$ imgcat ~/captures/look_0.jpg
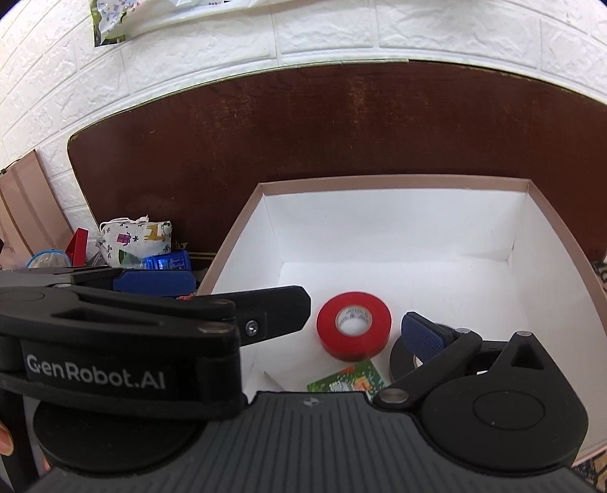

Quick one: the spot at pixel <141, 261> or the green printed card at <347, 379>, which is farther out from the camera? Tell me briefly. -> The spot at pixel <141, 261>.
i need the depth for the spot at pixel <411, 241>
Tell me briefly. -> 0.304 meters from the camera.
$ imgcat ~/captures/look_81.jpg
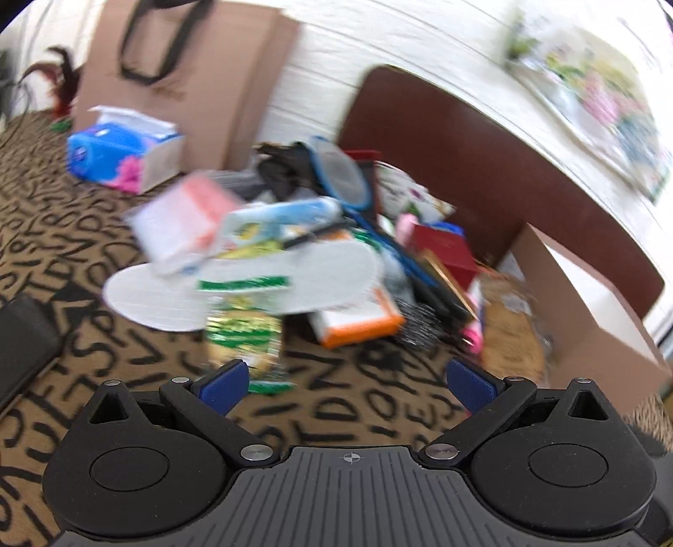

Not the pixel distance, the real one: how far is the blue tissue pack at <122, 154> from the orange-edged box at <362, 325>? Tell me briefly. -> They're about 0.315 meters apart.
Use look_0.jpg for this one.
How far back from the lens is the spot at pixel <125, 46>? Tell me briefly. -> About 0.226 meters.
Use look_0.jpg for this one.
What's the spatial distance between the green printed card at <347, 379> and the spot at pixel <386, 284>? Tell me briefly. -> 0.128 meters or so.
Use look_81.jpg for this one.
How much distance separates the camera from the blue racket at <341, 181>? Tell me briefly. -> 0.308 meters.
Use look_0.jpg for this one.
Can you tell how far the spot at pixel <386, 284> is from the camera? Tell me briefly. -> About 0.308 meters.
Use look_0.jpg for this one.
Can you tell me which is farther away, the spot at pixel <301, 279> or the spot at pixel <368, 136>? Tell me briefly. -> That would be the spot at pixel <301, 279>.
